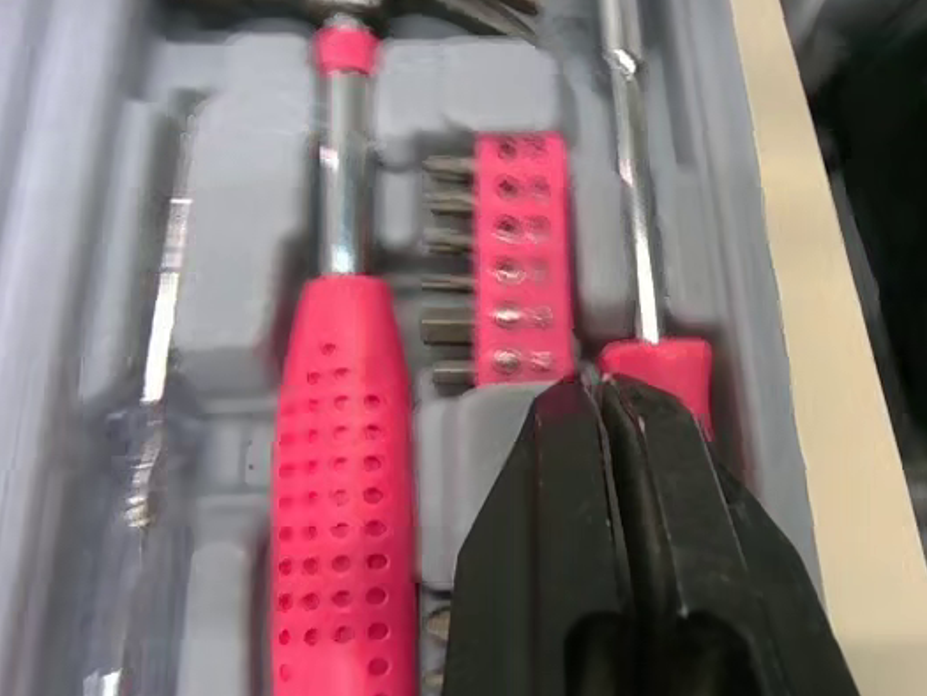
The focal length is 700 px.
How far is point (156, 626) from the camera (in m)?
0.101
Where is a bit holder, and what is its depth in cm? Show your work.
Position in the image: (512, 260)
Edges: (474, 260), (571, 255)
Size in pixels = sqrt((571 - 474)^2 + (260 - 255)^2) = 97 px
Actual size: about 1.7 cm
Distance from the camera = focal length * actual size / size in pixels = 700 * 1.7 / 97 = 12.3 cm
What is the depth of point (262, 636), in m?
0.104
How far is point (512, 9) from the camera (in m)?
0.139
